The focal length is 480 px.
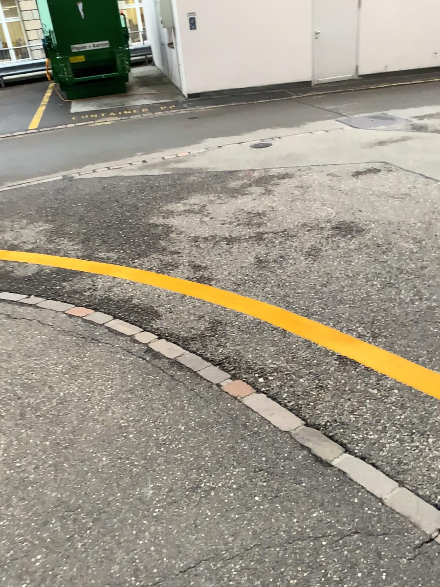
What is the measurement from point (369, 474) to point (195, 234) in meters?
2.62

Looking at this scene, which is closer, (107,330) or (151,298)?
(107,330)

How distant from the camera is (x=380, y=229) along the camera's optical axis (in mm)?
3664

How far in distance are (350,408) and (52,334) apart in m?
1.66

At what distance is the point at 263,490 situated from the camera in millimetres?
1688

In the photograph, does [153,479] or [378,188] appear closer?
[153,479]

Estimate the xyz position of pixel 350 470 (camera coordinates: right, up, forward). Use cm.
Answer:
(47, -65, 173)

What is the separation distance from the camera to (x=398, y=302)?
8.89ft

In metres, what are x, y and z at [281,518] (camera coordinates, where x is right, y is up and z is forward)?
(0.21, -0.76, 1.59)

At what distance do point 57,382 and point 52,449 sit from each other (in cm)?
44

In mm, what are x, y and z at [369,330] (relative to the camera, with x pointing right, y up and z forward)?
(775, -222, 2504)

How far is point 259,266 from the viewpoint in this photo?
3320mm

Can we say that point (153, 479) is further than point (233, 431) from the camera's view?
No

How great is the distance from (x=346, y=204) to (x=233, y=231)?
1076 mm

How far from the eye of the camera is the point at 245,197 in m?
4.69

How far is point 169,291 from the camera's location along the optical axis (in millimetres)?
3127

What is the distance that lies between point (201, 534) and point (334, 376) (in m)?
0.97

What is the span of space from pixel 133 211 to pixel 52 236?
31.3 inches

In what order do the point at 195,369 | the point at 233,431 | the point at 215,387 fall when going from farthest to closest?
1. the point at 195,369
2. the point at 215,387
3. the point at 233,431

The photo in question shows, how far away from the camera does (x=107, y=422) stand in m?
2.07

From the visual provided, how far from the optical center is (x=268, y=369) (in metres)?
2.33

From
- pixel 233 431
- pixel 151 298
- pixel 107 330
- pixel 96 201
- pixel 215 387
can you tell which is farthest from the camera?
pixel 96 201

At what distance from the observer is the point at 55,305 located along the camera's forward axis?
307cm
